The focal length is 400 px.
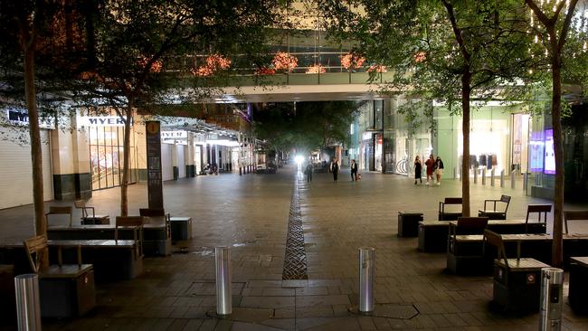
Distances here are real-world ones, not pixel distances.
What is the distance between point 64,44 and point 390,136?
31.2 m

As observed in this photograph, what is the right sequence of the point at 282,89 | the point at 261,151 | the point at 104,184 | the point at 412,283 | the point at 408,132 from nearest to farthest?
the point at 412,283
the point at 282,89
the point at 104,184
the point at 408,132
the point at 261,151

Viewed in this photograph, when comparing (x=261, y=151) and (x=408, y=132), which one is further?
(x=261, y=151)

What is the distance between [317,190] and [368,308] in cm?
1674

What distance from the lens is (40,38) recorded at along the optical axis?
755 centimetres

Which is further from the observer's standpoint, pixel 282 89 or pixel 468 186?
pixel 282 89

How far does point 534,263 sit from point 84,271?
5.77 meters

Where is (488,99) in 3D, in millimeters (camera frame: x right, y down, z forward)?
(4885, -1666, 9984)

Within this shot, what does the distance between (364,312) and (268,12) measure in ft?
20.5

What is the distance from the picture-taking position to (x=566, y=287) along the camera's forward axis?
580cm

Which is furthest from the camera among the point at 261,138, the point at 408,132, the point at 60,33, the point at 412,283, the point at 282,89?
the point at 261,138

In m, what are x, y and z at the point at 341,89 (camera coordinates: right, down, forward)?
(2.35, -3.78, 19.72)

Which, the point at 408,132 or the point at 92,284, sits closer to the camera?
the point at 92,284

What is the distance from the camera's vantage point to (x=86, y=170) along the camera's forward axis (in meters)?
19.7

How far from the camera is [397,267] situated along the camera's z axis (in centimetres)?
707

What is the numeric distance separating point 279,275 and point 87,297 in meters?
2.90

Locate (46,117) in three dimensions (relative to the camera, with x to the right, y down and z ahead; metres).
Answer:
(-6.57, -1.29, 10.59)

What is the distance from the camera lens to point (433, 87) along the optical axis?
9.71 m

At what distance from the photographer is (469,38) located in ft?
27.7

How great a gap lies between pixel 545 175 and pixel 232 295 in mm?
15136

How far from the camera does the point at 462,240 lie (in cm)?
650

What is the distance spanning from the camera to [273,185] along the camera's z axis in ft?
83.8

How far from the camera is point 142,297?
5664 millimetres
